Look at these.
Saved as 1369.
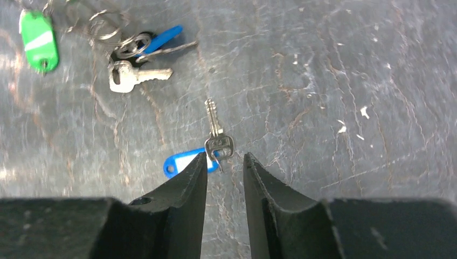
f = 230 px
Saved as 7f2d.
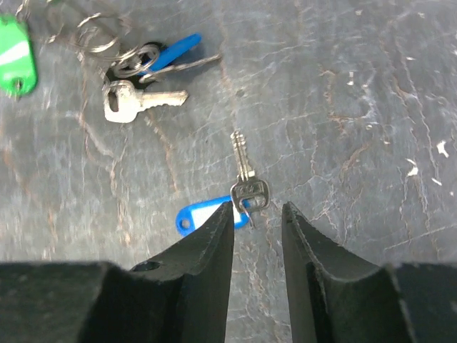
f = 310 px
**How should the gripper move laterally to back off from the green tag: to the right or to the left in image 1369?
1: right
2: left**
1: right

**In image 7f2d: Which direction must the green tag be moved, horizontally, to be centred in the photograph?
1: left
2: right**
2: right

